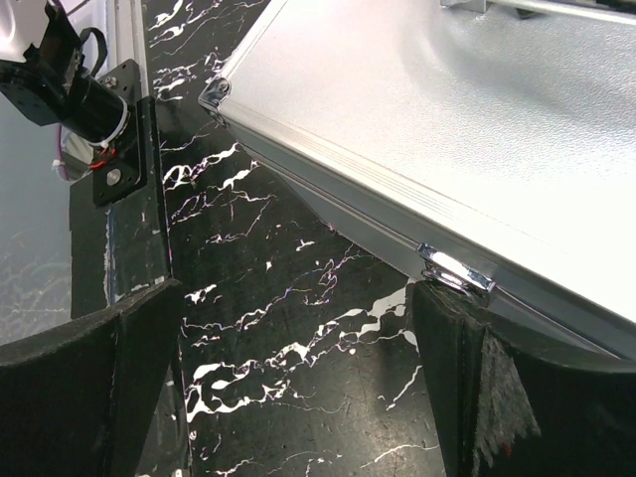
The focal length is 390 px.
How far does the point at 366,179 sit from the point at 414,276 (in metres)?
0.143

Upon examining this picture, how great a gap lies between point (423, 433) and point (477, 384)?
170 mm

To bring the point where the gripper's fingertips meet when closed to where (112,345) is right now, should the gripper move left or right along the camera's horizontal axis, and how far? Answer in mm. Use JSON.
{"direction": "left", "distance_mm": 41}

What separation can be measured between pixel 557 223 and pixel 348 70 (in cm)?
8.7

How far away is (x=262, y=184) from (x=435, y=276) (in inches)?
9.41

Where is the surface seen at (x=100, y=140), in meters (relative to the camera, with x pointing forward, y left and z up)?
(0.436, 0.245, 0.114)

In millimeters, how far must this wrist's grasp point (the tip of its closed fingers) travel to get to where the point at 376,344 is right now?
137

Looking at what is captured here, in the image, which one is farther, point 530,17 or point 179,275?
point 179,275

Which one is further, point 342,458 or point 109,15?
point 109,15

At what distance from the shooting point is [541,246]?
0.100 m

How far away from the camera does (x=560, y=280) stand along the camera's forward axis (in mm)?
97

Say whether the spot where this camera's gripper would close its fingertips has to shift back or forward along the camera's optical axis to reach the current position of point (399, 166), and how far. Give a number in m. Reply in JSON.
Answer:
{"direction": "back", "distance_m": 0.027}

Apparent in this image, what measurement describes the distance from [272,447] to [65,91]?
0.364 m

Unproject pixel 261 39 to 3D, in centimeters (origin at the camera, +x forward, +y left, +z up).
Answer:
(16.5, 2.4, 8.6)

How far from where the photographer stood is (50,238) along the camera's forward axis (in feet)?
1.468

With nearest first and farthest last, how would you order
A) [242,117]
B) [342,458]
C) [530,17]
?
[530,17], [242,117], [342,458]

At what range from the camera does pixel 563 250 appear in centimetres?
9.8

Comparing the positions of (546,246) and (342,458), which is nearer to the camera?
(546,246)

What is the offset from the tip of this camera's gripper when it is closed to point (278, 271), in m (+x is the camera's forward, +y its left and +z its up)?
(0.165, 0.024, -0.007)

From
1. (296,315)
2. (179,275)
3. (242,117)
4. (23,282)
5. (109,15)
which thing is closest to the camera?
(242,117)

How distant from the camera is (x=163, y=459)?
0.302 metres

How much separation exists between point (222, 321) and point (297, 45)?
0.230 m

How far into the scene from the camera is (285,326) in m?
0.296

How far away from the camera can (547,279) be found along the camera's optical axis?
0.321 ft

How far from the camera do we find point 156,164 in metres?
0.421

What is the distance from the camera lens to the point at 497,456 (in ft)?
0.274

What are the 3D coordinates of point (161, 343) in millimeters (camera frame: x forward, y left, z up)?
(124, 50, -32)
